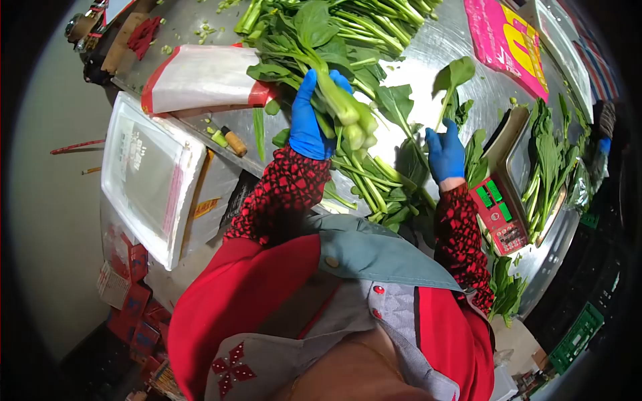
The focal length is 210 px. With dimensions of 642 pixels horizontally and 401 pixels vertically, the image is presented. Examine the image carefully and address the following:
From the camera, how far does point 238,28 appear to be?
1.187ft

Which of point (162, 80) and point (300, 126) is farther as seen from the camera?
point (162, 80)

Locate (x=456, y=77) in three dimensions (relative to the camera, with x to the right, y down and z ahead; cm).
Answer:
(27.8, -24.5, 30.5)

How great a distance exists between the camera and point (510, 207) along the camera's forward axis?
0.337m

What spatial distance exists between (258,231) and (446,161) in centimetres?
31.2

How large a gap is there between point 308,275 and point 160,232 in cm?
60.7

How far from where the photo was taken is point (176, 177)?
461mm

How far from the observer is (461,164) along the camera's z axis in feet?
0.921

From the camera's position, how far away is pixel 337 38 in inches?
12.91

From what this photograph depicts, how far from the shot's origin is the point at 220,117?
0.436 meters

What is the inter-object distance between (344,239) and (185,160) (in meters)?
0.448

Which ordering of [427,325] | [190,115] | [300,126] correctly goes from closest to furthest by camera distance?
1. [427,325]
2. [300,126]
3. [190,115]

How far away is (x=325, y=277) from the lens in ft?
0.648

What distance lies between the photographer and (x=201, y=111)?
430mm

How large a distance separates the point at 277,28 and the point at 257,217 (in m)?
0.391

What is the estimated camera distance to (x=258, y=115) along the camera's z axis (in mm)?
429

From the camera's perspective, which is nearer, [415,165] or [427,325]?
[427,325]

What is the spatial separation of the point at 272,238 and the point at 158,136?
1.601ft

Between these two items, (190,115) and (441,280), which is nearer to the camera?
(441,280)

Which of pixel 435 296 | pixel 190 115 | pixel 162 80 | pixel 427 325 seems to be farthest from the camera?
pixel 190 115

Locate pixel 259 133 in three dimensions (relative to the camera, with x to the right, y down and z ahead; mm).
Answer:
(-142, -141, 439)

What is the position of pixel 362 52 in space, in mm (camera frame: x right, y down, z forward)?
(90, -321, 372)

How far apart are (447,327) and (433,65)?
20.22 inches
